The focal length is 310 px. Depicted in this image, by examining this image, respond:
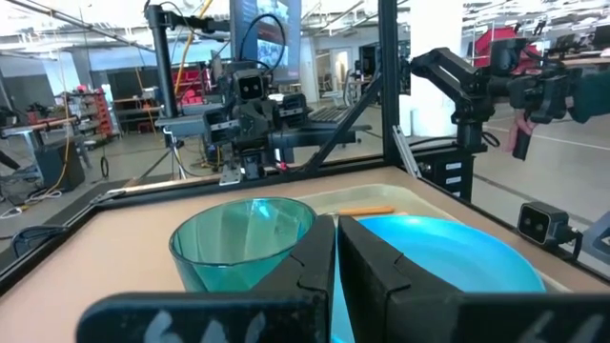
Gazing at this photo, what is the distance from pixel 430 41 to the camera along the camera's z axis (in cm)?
389.0

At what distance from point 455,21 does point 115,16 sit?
5.032m

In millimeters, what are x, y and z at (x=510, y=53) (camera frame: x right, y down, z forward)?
(472, -282, 713)

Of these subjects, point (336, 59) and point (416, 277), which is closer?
point (416, 277)

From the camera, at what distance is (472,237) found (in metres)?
0.394

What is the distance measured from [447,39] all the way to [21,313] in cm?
444.2

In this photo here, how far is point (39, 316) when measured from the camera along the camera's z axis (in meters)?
0.395

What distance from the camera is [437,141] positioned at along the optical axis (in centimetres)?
99.4

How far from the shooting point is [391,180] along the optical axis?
0.745m

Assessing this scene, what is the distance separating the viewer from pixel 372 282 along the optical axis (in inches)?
2.58

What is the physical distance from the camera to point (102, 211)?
2.396 feet

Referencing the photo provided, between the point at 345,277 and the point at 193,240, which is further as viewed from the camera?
the point at 193,240

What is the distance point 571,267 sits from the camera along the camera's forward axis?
1.240 ft

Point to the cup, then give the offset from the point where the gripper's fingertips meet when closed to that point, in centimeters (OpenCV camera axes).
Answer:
(243, 241), offset (-5.9, 3.1, 12.4)

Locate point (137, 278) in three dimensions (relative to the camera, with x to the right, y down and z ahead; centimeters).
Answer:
(-25.2, 15.4, 45.4)

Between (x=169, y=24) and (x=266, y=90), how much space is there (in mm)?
868

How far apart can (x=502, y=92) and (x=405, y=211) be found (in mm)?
417

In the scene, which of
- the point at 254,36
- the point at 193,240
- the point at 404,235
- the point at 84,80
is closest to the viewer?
the point at 193,240
